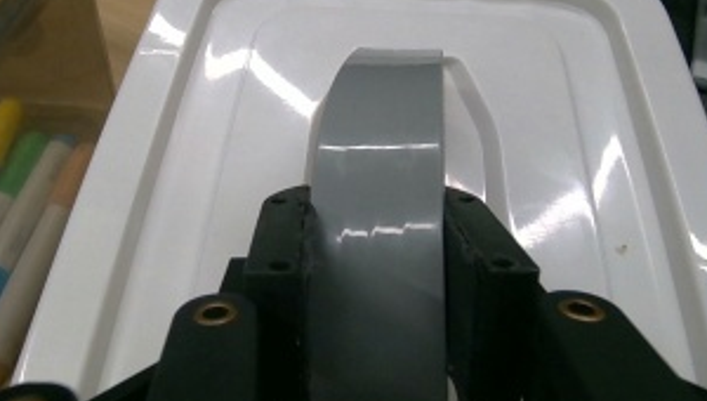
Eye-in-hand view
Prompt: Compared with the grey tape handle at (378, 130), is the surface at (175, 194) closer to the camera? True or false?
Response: false

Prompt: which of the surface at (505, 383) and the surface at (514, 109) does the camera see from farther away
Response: the surface at (514, 109)

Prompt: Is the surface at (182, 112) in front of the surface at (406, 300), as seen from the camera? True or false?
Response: false

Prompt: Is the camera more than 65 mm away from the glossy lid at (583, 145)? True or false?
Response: true

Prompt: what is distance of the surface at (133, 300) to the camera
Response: 114 mm

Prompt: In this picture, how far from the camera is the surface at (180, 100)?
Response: 161 mm

